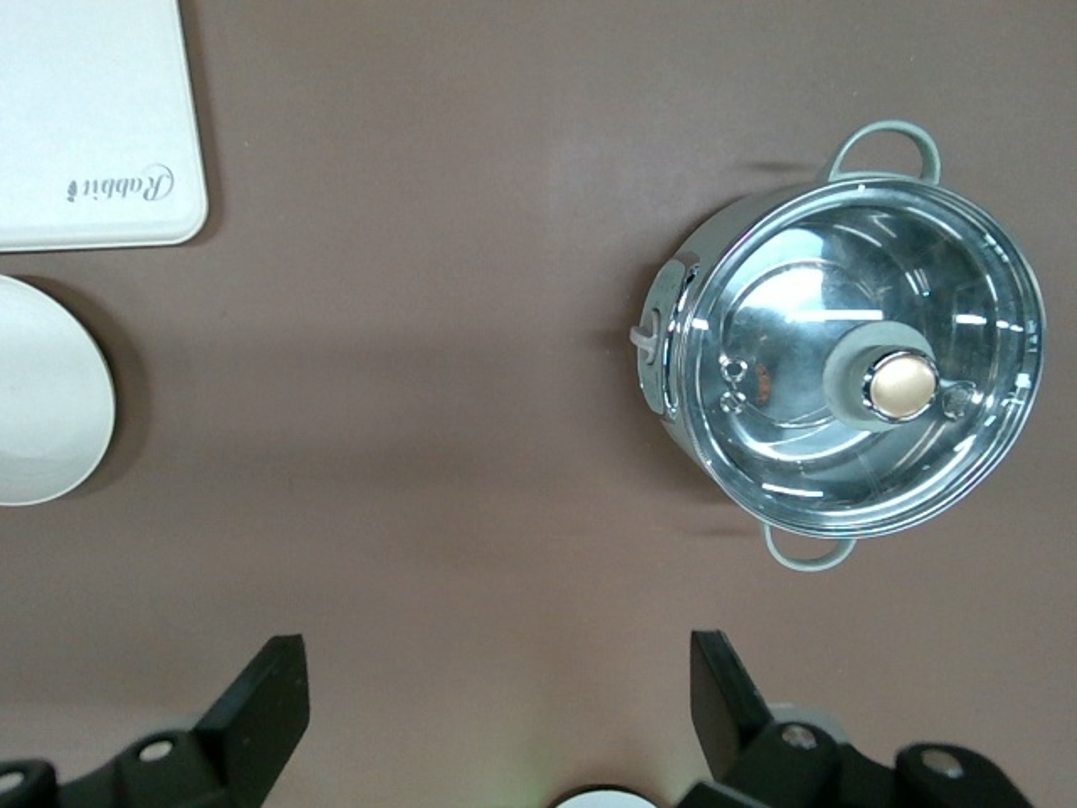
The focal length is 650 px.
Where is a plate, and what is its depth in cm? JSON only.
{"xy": [58, 396], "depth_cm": 56.1}
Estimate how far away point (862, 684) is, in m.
0.627
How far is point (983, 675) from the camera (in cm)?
62.6
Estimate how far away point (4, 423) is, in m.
0.568
